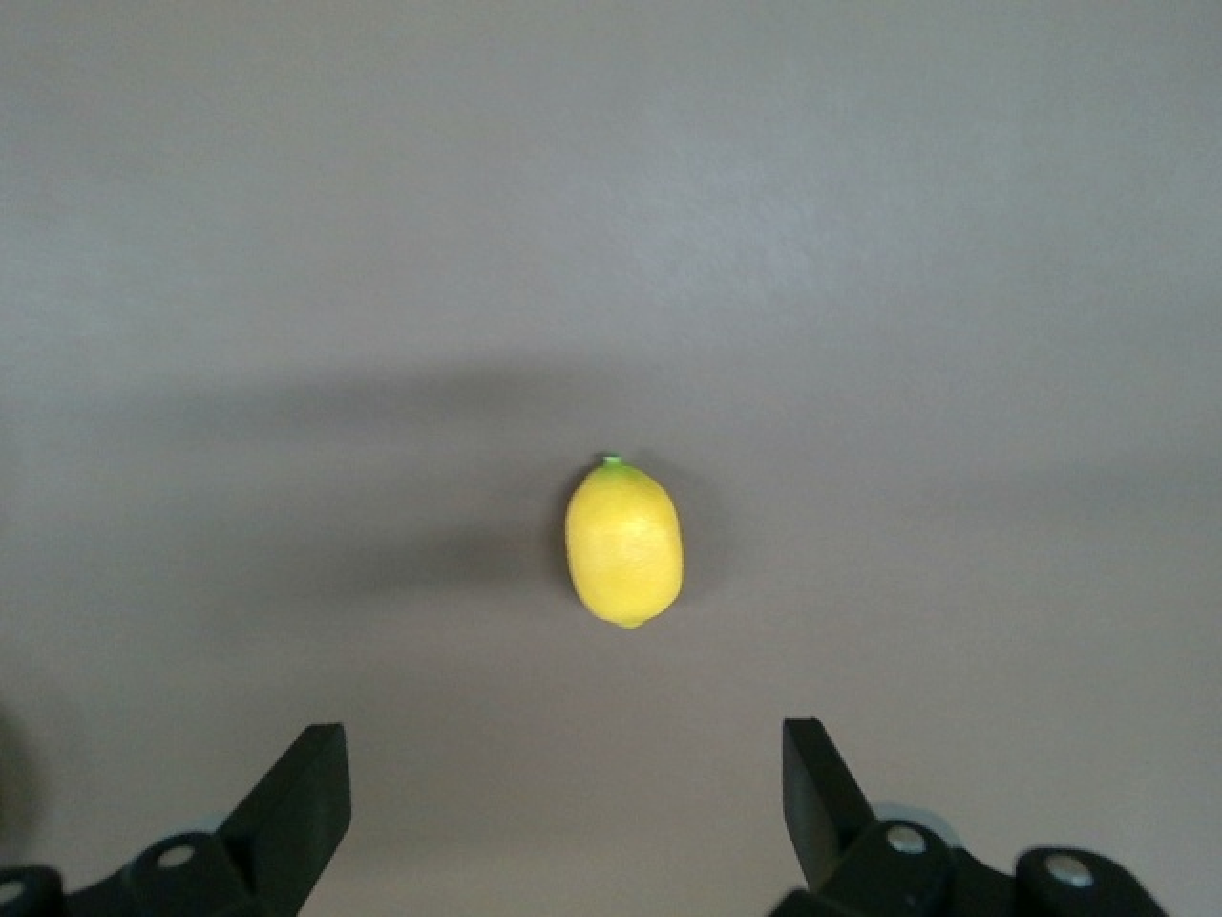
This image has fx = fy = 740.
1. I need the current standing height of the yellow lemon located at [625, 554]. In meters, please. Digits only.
0.048
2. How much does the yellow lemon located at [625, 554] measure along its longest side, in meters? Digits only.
0.093
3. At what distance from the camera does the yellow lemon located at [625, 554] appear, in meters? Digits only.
0.379
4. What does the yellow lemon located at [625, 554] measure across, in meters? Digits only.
0.059
